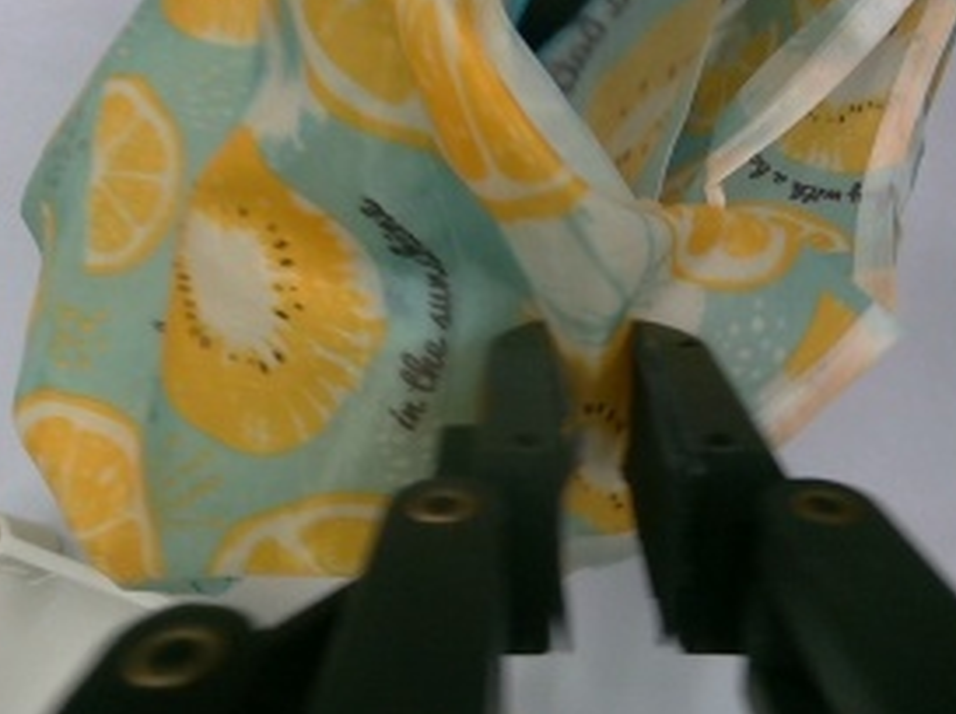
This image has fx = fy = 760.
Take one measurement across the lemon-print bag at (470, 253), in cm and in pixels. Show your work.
Physical size ≈ 14.9 cm
Edge pixels: (43, 253), (891, 253)
Size in the image = 891 − 43 = 848 px
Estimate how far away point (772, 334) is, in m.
0.111
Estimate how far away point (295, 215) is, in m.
0.126
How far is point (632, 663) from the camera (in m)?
0.261
